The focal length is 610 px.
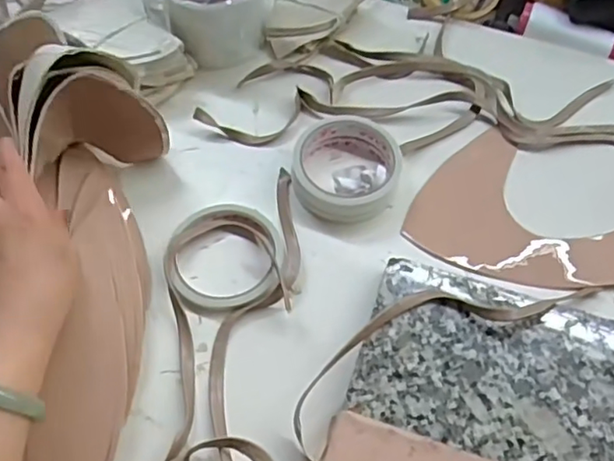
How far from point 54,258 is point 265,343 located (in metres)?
0.159

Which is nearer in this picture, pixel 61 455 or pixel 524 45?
pixel 61 455

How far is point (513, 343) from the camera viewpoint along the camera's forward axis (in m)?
0.435

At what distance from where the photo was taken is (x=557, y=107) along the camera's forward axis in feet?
1.875

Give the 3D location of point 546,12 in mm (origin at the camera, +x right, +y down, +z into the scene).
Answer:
(243, -221, 613)

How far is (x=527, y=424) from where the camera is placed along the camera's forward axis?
40.6 cm

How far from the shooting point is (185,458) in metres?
0.414

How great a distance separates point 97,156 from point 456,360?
0.340 m

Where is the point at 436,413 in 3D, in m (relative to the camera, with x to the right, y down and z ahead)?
(0.087, 0.124, 0.411)

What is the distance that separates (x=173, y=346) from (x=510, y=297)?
0.253m

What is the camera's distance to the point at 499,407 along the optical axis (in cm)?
41.3

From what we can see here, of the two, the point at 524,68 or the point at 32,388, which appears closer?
the point at 32,388

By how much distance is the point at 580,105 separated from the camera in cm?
57.2

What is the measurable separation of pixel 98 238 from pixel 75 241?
1.6cm

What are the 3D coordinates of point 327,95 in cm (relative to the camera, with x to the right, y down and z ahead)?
(1.9, -12.5, 56.9)

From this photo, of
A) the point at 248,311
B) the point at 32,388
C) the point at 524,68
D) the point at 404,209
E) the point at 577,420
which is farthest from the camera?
the point at 524,68

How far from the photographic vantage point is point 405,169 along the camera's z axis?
21.27 inches

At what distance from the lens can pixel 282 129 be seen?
55.7cm

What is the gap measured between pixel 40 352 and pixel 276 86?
32.1cm

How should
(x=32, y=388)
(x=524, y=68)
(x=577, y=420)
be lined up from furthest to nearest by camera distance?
(x=524, y=68) > (x=577, y=420) > (x=32, y=388)

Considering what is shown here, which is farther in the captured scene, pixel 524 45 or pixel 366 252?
pixel 524 45

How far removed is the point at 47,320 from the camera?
15.24 inches

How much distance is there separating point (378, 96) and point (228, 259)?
0.213 meters
